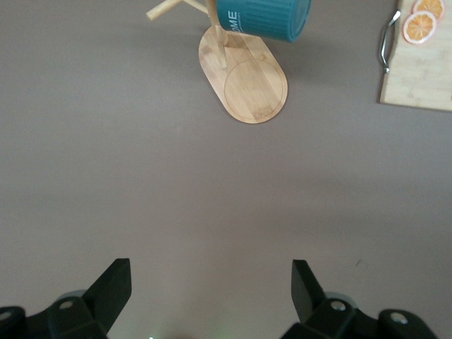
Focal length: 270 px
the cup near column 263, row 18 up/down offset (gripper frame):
23.3 cm up
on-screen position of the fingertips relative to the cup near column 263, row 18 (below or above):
below
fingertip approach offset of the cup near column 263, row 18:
18.4 cm
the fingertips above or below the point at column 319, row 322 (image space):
above
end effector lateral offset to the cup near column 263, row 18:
5.2 cm to the right
